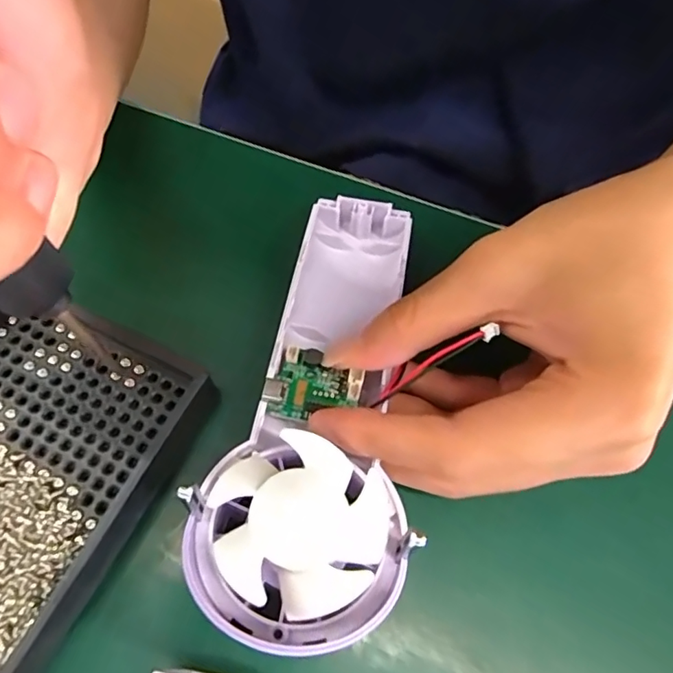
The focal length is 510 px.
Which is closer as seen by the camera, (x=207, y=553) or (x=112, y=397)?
(x=207, y=553)

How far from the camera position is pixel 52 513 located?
0.158 meters

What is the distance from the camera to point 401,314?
6.60 inches

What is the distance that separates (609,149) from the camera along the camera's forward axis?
28.0cm

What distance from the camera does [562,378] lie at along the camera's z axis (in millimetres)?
135

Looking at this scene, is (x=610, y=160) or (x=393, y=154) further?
(x=393, y=154)

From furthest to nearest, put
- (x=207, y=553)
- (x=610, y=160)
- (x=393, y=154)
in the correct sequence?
1. (x=393, y=154)
2. (x=610, y=160)
3. (x=207, y=553)

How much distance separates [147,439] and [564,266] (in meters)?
0.144

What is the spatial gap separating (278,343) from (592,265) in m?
0.100

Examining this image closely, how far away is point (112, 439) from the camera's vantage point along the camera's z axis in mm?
173

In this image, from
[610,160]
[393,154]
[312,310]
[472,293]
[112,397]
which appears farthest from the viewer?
[393,154]

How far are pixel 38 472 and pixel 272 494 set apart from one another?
90mm

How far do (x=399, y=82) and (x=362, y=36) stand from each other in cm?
3.1

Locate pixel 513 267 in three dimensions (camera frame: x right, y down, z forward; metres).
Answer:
(0.052, -0.020, 0.156)

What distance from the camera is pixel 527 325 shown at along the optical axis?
0.500 feet

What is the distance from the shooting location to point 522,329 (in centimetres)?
15.4

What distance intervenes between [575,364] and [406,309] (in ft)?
0.174

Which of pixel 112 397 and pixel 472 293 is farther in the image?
pixel 112 397

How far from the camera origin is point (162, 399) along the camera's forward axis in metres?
0.182

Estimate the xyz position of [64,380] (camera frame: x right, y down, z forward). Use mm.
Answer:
(-100, 16, 181)

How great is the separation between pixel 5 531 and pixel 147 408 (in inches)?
2.31

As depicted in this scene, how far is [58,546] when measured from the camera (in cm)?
15.3

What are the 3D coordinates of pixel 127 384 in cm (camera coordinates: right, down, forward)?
(-7.7, 1.8, 18.2)
